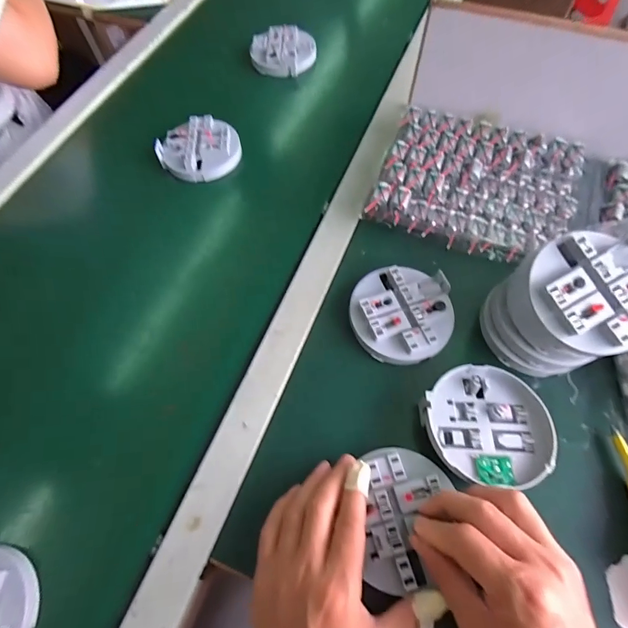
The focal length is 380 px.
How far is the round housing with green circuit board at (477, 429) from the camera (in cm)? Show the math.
Edges: (422, 425), (554, 425)
True size ~ 11.8 cm
Size in pixels = 554 - 422 = 132 px
Distance from the camera = focal length * true size / size in pixels = 380 * 11.8 / 132 = 34.0 cm
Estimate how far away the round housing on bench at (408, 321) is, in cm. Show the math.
Edges: (348, 315), (454, 315)
True size ~ 10.8 cm
Size in pixels = 454 - 348 = 106 px
Distance from the camera = focal length * true size / size in pixels = 380 * 10.8 / 106 = 38.7 cm
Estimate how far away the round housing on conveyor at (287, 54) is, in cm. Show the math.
Edges: (249, 51), (317, 51)
True size ~ 10.9 cm
Size in pixels = 317 - 249 = 68 px
Distance from the camera = focal length * true size / size in pixels = 380 * 10.9 / 68 = 60.9 cm
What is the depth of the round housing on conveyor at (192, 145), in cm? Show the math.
Edges: (153, 149), (241, 149)
True size ~ 11.9 cm
Size in pixels = 241 - 153 = 88 px
Distance from the camera = focal length * true size / size in pixels = 380 * 11.9 / 88 = 51.4 cm
